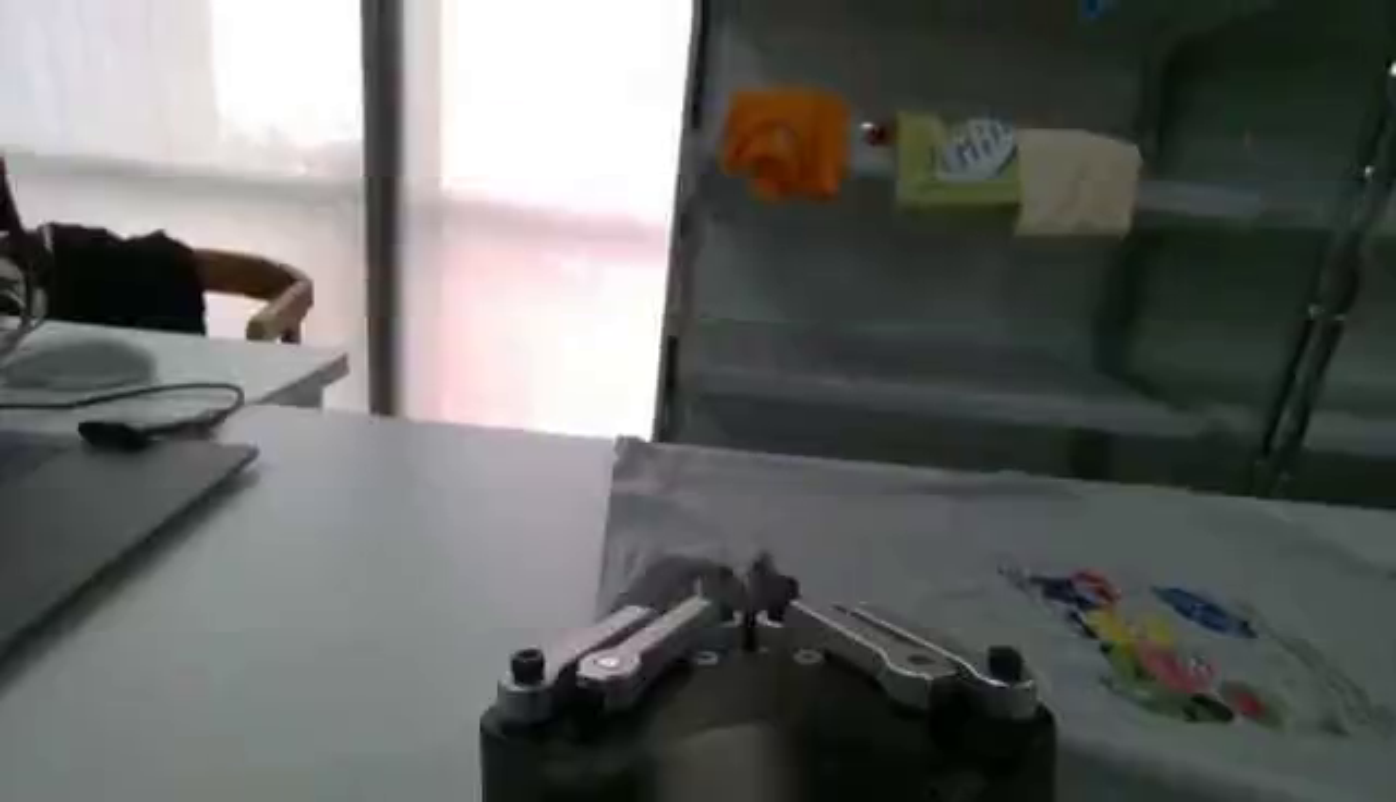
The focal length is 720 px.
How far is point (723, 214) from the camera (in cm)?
144.9
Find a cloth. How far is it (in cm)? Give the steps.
Position in the image: (788, 129)
Opposite edges: (723, 144), (849, 144)
Apparent size = 849 - 723 = 126 px
Actual size ~ 18.8 cm
Depth = focal length * actual size / apparent size = 720 * 18.8 / 126 = 107.4 cm
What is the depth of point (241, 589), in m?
0.351
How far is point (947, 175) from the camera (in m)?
1.080
